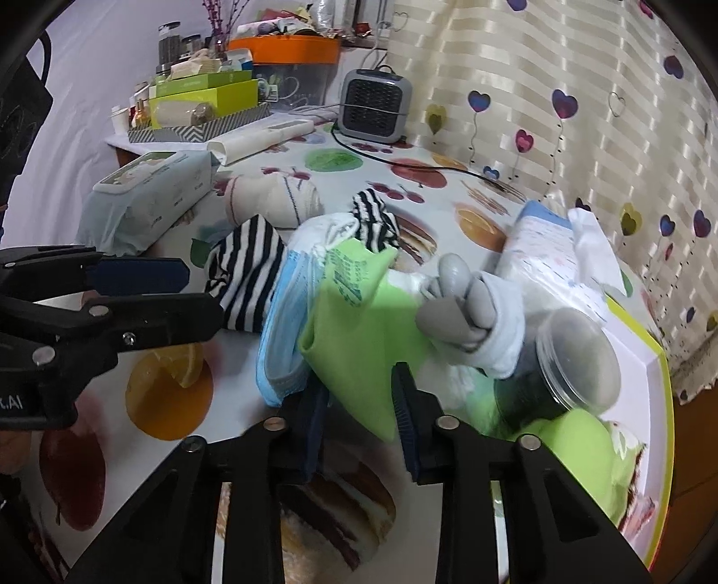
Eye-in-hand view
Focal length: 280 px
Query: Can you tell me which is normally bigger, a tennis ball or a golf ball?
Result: A tennis ball
Query: Give me the depth of the blue mask at x=280, y=323. In centimeters, please. Reply in plain English.
Result: From the viewpoint of this photo, the blue mask at x=280, y=323 is 12.1 cm away.
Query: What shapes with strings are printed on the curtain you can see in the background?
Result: Heart-shaped balloons
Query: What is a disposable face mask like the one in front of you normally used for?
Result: Covering the nose and mouth
Query: What's the z-distance of the spot at x=462, y=337 from the camera, in centimeters? Reply in plain English.
Result: The spot at x=462, y=337 appears at a camera distance of 11.6 cm.
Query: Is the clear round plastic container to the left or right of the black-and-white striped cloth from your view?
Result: Right
